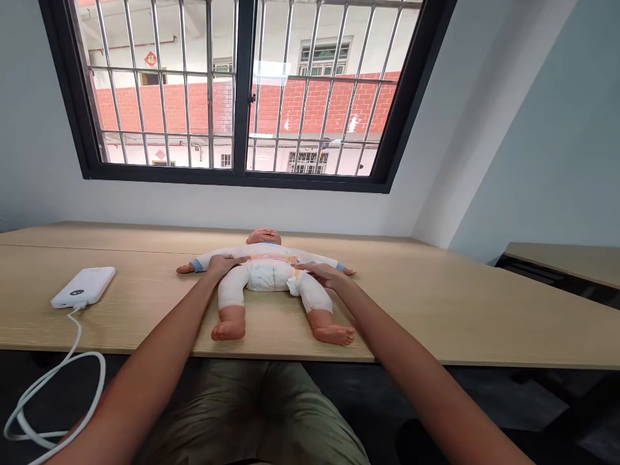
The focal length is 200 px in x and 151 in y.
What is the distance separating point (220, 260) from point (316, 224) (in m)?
1.22

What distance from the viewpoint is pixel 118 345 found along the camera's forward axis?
0.813ft

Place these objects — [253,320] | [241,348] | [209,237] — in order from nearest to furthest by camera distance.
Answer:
[241,348] < [253,320] < [209,237]

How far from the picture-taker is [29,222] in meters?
0.75

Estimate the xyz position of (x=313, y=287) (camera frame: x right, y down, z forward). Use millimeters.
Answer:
(5, 149, 430)

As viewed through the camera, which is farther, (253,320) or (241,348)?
(253,320)

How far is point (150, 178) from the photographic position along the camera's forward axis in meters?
0.78

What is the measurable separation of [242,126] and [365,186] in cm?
66.9

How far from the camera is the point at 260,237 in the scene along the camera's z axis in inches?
24.16

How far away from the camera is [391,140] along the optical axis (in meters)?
1.02

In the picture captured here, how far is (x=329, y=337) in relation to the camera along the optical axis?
343 millimetres

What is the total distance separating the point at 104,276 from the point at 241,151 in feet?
2.62

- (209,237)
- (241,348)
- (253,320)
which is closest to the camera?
(241,348)

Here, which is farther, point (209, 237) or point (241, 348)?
point (209, 237)

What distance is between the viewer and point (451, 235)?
1.07 metres

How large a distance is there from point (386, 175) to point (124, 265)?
114.5 cm

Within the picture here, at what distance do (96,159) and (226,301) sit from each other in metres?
1.05

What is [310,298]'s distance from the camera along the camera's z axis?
0.40 metres

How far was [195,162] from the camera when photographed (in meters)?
4.17

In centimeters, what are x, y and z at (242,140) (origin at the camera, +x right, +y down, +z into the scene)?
(-29.1, -52.6, 83.5)

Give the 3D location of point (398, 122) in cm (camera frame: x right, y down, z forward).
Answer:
(35.7, -62.0, 99.1)

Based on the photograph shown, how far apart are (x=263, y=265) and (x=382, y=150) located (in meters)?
0.93
